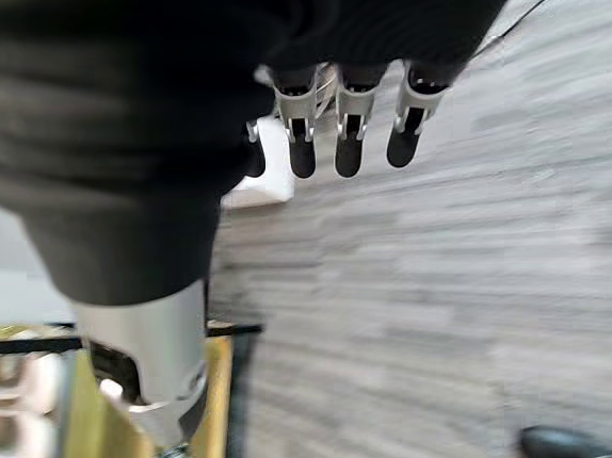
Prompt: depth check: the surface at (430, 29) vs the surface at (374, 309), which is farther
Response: surface at (374, 309)

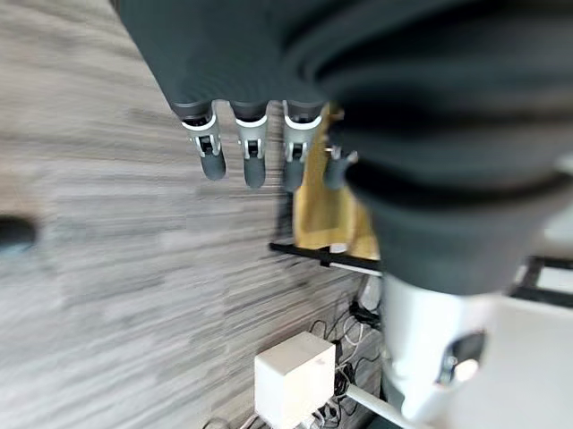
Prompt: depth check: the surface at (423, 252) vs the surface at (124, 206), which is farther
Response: surface at (124, 206)

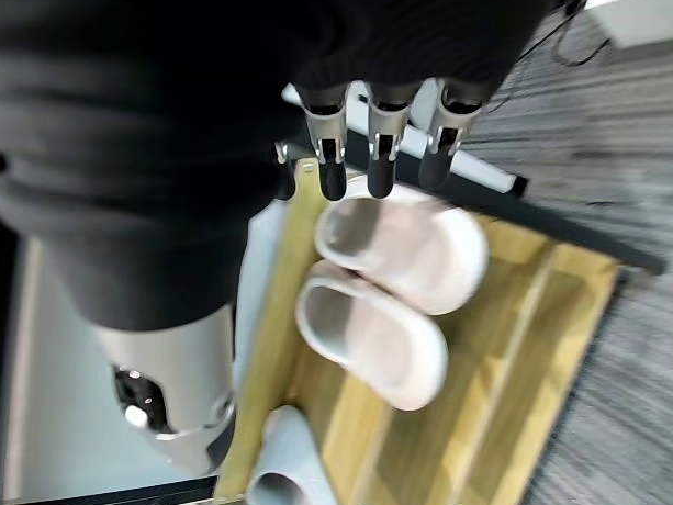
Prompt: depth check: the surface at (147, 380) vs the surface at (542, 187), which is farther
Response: surface at (542, 187)

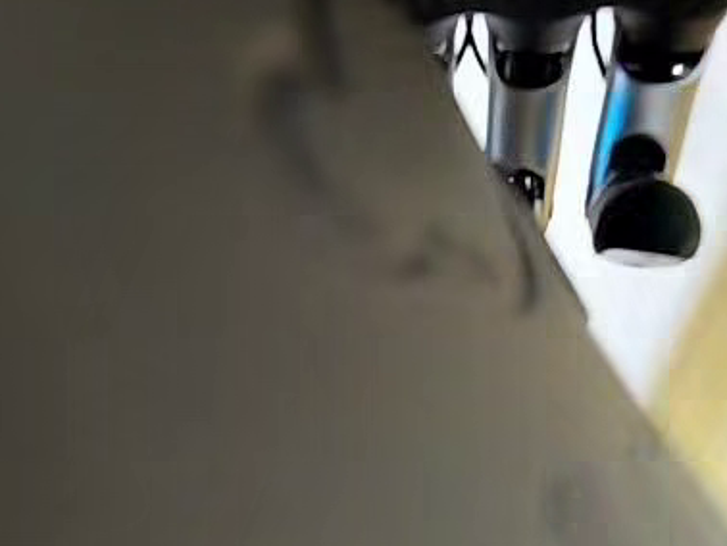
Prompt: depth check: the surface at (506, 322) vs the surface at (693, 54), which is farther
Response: surface at (693, 54)

